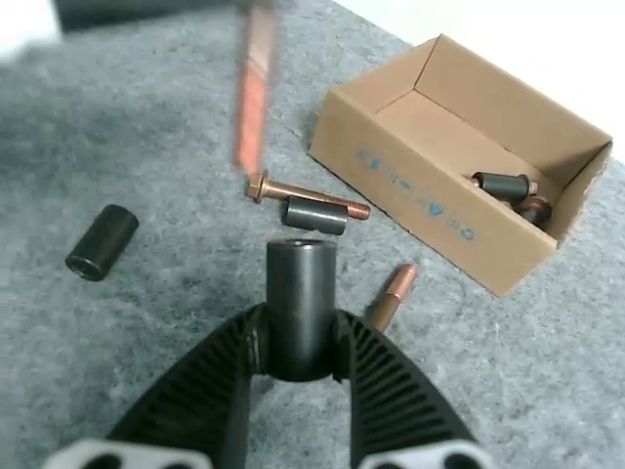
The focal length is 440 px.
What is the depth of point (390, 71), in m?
0.31
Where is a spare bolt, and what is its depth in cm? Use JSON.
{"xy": [293, 191], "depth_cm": 25.6}
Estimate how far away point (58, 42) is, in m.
0.30
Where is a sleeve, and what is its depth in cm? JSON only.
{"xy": [300, 277], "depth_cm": 11.1}
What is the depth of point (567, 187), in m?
0.34
